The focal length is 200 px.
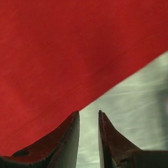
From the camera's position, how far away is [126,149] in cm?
7.8

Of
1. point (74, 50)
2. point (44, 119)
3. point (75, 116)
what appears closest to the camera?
point (75, 116)

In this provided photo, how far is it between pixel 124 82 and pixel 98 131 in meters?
0.070

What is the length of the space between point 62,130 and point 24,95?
0.297ft

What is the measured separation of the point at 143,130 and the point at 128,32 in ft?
0.423

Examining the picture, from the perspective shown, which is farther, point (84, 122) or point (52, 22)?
point (84, 122)

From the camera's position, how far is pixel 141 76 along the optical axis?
18.4 centimetres

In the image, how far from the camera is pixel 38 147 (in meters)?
0.082

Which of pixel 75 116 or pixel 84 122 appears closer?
pixel 75 116

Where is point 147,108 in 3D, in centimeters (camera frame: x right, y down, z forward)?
(6.8, 2.6, 21.2)

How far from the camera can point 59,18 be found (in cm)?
14.3

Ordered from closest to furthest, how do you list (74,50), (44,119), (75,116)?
(75,116), (74,50), (44,119)

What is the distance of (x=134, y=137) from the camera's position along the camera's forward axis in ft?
0.791

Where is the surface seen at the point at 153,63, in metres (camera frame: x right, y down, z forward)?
(0.062, -0.018, 0.177)

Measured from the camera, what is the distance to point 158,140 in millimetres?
252

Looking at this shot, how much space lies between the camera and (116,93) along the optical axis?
19.3 centimetres

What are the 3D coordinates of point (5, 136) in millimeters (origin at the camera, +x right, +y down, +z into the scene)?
(-82, 55, 213)

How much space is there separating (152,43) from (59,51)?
0.248 feet

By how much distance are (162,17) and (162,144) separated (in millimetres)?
177

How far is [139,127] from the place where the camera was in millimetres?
230

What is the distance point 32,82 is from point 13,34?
0.043 metres

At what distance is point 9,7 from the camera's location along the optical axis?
5.32 inches

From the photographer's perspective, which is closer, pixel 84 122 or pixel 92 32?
pixel 92 32
